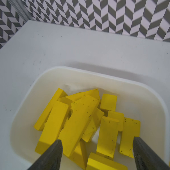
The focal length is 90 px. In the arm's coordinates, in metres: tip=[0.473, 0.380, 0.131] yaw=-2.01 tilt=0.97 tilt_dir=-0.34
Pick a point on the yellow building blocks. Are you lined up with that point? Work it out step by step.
Yellow building blocks: at (81, 117)
Going straight down, the gripper lands at: (99, 143)
Offset right in the picture ≈ -0.027 m
Offset up in the picture ≈ 0.035 m
Picture right, in the arm's axes = (cos(yaw), sin(yaw)) = (cos(-2.01), sin(-2.01)) = (-0.425, -0.905)
Picture up, in the arm's axes = (-sin(yaw), cos(yaw)) = (0.905, -0.425)
Move = offset right × picture right + offset up × picture up = -0.027 × (-0.425, -0.905) + 0.035 × (0.905, -0.425) = (0.043, 0.010) m
Target = tip + move = (0.473, 0.380) + (0.043, 0.010) = (0.516, 0.390) m
Length of the move = √(0.043² + 0.010²) = 0.044 m
Lined up (within 0.02 m)? 0.044 ≥ 0.02, so no
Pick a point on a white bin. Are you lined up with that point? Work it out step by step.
White bin: at (88, 76)
Going straight down, the gripper lands at: (99, 143)
Offset right in the picture ≈ -0.017 m
Offset up in the picture ≈ 0.108 m
Picture right, in the arm's axes = (cos(yaw), sin(yaw)) = (cos(-2.01), sin(-2.01)) = (-0.425, -0.905)
Picture up, in the arm's axes = (-sin(yaw), cos(yaw)) = (0.905, -0.425)
Move = offset right × picture right + offset up × picture up = -0.017 × (-0.425, -0.905) + 0.108 × (0.905, -0.425) = (0.105, -0.031) m
Target = tip + move = (0.473, 0.380) + (0.105, -0.031) = (0.578, 0.349) m
Length of the move = √(0.105² + (-0.031)²) = 0.109 m
Lined up (within 0.02 m)? 0.109 ≥ 0.02, so no
